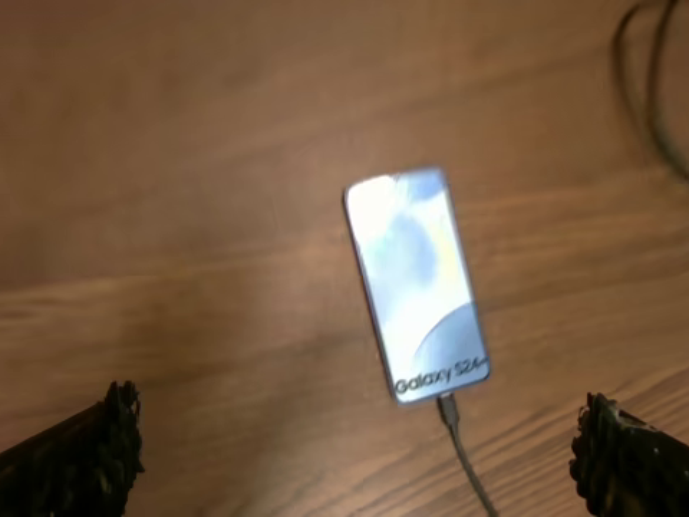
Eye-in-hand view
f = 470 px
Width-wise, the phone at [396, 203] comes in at 2.9 inches.
